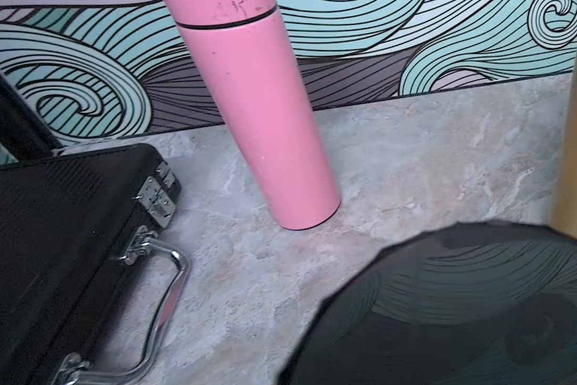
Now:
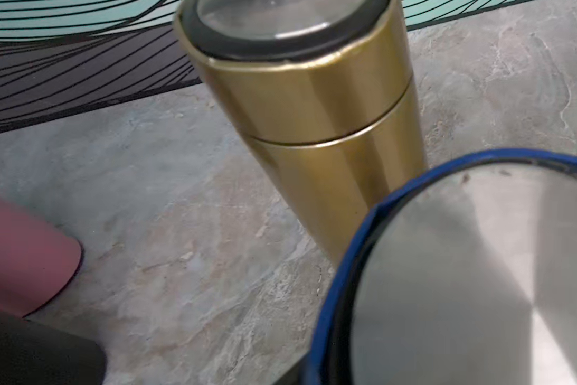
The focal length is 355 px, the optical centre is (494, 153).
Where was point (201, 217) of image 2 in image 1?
[415, 183]
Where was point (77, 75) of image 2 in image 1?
[318, 85]
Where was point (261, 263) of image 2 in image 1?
[465, 217]
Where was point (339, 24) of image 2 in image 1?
out of view
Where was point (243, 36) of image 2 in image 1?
out of view
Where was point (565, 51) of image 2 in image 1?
out of view
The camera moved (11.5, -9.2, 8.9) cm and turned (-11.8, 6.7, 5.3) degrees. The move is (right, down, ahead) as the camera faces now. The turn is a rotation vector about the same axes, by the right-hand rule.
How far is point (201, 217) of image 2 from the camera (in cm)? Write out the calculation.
Same point in image 1: (415, 183)
Lens distortion: small
Without the rotation = (415, 183) rotated by (11.8, -6.7, -5.3) degrees = (370, 119)
Shift in x = 370 − 201 = 169 px
Pixels from centre = 370 − 494 = -124 px
Depth = (focal length × move right − pixels from centre × move ahead) ÷ shift = (355 × 11.5 − (-124) × 8.9) ÷ 169 = (4082.5 − (-1103.6)) ÷ 169 = 5186.1 ÷ 169 = 30.7 cm
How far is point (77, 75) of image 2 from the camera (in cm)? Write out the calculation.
Same point in image 1: (318, 85)
Lens distortion: small
Without the rotation = (318, 85) rotated by (11.8, -6.7, -5.3) degrees = (239, 18)
Shift in x = 239 − 77 = 162 px
Pixels from centre = 239 − 494 = -255 px
Depth = (focal length × move right − pixels from centre × move ahead) ÷ shift = (355 × 11.5 − (-255) × 8.9) ÷ 162 = (4082.5 − (-2269.5)) ÷ 162 = 6352 ÷ 162 = 39.2 cm
